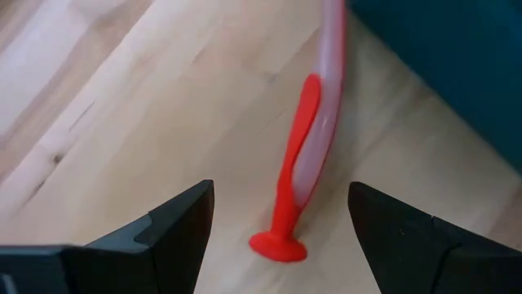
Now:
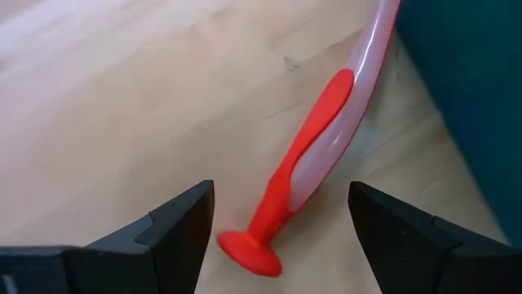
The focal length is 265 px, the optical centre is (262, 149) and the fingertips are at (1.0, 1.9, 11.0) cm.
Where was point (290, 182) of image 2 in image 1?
[292, 183]
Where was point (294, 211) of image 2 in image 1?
[302, 206]
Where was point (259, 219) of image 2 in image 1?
[277, 219]
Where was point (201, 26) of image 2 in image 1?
[188, 73]
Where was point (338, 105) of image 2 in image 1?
[314, 107]
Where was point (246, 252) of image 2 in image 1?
[273, 248]
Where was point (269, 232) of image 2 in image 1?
[287, 227]
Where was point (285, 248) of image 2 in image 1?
[307, 234]
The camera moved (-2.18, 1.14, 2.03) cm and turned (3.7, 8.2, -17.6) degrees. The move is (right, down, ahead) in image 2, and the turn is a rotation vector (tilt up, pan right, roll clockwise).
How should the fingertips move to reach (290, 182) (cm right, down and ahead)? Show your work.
In image 1: (292, 183)
Lens distortion: small
Corrected for the turn = (292, 183) rotated by (-3.7, -8.2, 17.6) degrees = (240, 202)
Shift in x = 240 - 290 = -50 px
Pixels from centre = 240 - 262 = -22 px
Depth = (focal length * move right - pixels from centre * move ahead) / shift = (265 * (-2.18) - (-22) * 2.03) / (-50) = (-577.7 - (-44.66)) / (-50) = -533.04 / (-50) = 10.7 cm
Right of the camera = (x - centre x) * depth / focal length = (290 - 262) * 10.7 / 265 = 1.1 cm
Down from the camera = (y - centre y) * depth / focal length = (182 - 149) * 10.7 / 265 = 1.3 cm
Offset = (right, down, depth) - fingertips = (1.1, 1.3, 10.7) - (1.0, 1.9, 11.0) = (0.1, -0.6, -0.3) cm
Would closing now pinch that exact spot? yes
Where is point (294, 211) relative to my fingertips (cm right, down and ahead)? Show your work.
In image 1: (302, 206)
Lens distortion: small
Corrected for the turn = (302, 206) rotated by (-3.7, -8.2, 17.6) degrees = (243, 227)
Shift in x = 243 - 294 = -51 px
Pixels from centre = 243 - 262 = -19 px
Depth = (focal length * move right - pixels from centre * move ahead) / shift = (265 * (-2.18) - (-19) * 2.03) / (-51) = (-577.7 - (-38.57)) / (-51) = -539.13 / (-51) = 10.6 cm
Right of the camera = (x - centre x) * depth / focal length = (294 - 262) * 10.6 / 265 = 1.3 cm
Down from the camera = (y - centre y) * depth / focal length = (211 - 149) * 10.6 / 265 = 2.5 cm
Offset = (right, down, depth) - fingertips = (1.3, 2.5, 10.6) - (1.0, 1.9, 11.0) = (0.3, 0.6, -0.4) cm
Would closing now pinch that exact spot? yes
